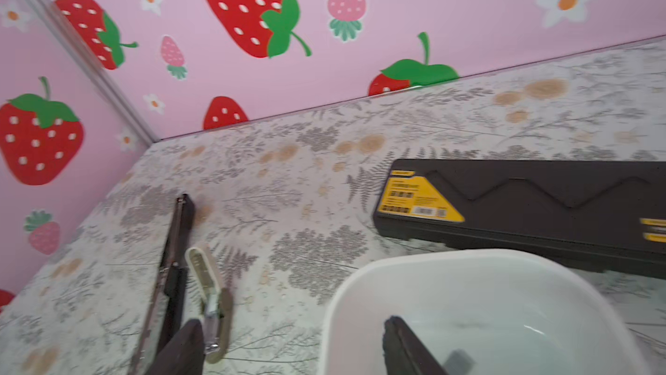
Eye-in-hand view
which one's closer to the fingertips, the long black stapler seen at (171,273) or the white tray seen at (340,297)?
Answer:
The white tray.
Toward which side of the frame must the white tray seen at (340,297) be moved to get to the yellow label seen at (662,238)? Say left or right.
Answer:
Right.
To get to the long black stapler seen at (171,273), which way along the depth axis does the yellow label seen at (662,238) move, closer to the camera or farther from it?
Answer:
Farther.
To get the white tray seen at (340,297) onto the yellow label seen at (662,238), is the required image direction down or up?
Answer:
Up.
